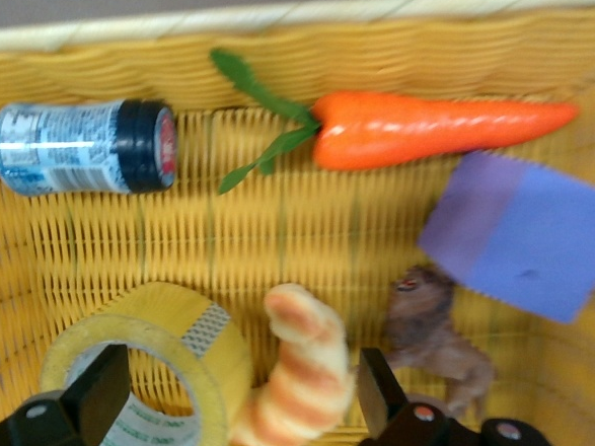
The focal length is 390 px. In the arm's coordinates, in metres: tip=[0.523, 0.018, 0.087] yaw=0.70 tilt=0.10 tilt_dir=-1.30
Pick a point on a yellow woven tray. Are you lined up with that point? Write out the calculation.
Yellow woven tray: pixel (249, 273)
Where the gripper would land: (260, 280)
Offset right in the image ≈ -0.007 m
Offset up in the image ≈ 0.004 m
Image right, in the arm's axes = (cos(yaw), sin(yaw)) = (cos(0.70), sin(0.70)) = (0.765, 0.644)
Image up, in the arm's axes = (-sin(yaw), cos(yaw)) = (-0.644, 0.765)
Move = offset right × image right + offset up × image up = -0.007 × (0.765, 0.644) + 0.004 × (-0.644, 0.765) = (-0.008, -0.001) m
Goal = tip + move = (0.523, 0.018) + (-0.008, -0.001) = (0.515, 0.017) m
Length of the move = √((-0.008)² + (-0.001)²) = 0.008 m
Lined up (within 0.02 m)? 0.008 < 0.02, so yes
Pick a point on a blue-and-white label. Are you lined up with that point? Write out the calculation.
Blue-and-white label: pixel (83, 146)
Where the gripper would land: (260, 280)
Offset right in the image ≈ -0.080 m
Offset up in the image ≈ 0.085 m
Image right, in the arm's axes = (cos(yaw), sin(yaw)) = (cos(0.70), sin(0.70)) = (0.765, 0.644)
Image up, in the arm's axes = (-sin(yaw), cos(yaw)) = (-0.644, 0.765)
Move = offset right × image right + offset up × image up = -0.080 × (0.765, 0.644) + 0.085 × (-0.644, 0.765) = (-0.116, 0.014) m
Goal = tip + move = (0.523, 0.018) + (-0.116, 0.014) = (0.407, 0.032) m
Length of the move = √((-0.116)² + 0.014²) = 0.117 m
Lined up (within 0.02 m)? 0.117 ≥ 0.02, so no
